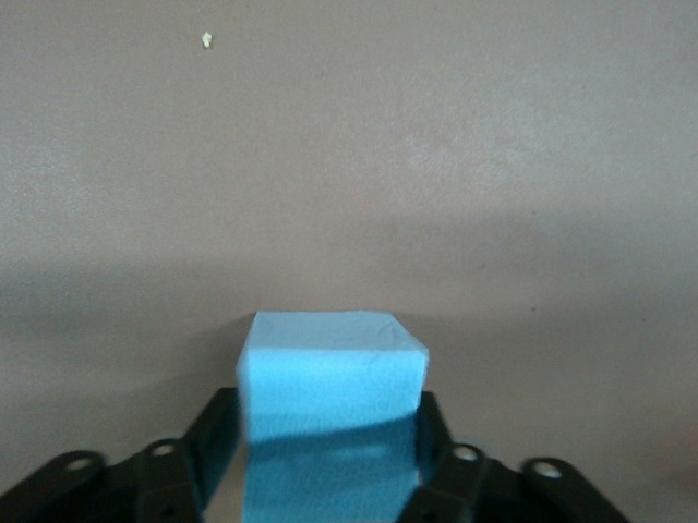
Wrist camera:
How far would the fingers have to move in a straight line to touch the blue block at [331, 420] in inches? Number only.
1.1
